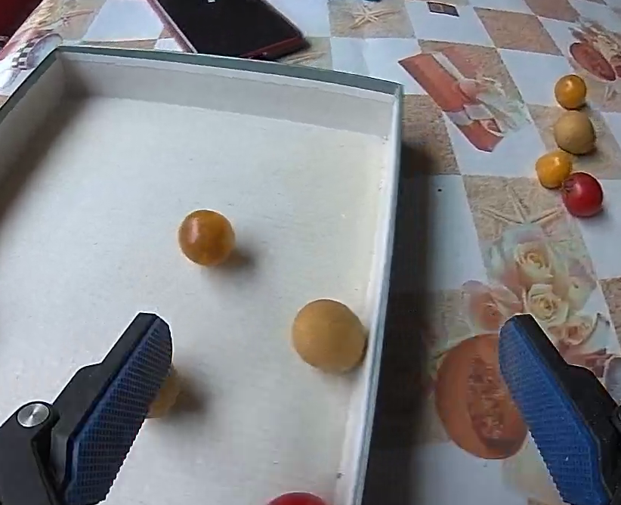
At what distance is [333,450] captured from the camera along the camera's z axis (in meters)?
0.158

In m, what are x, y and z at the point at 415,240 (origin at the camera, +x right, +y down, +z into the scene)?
(0.048, -0.005, 0.212)

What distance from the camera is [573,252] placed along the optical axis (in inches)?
8.25

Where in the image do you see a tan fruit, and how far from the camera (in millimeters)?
(328, 335), 159 millimeters

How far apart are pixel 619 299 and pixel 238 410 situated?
0.184 metres

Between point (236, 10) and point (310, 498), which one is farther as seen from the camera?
point (236, 10)

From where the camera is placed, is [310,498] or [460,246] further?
[460,246]

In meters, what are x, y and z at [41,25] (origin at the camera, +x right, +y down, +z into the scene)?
(-0.221, -0.174, 0.298)

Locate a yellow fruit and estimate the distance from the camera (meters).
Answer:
(207, 237), 0.180 meters

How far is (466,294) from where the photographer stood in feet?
0.645

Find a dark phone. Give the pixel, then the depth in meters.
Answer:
(224, 20), 0.295 meters

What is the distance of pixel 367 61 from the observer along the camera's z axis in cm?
28.6

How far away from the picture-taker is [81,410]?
7.5cm

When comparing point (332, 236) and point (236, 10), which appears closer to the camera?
point (332, 236)

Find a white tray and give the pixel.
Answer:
(224,69)

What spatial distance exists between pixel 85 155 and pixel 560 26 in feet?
1.286

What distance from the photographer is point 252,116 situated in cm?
24.9

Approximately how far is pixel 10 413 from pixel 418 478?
0.160m

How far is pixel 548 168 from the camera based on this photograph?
224 millimetres

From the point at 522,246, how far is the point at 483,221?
0.92 inches

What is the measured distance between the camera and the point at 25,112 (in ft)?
0.726
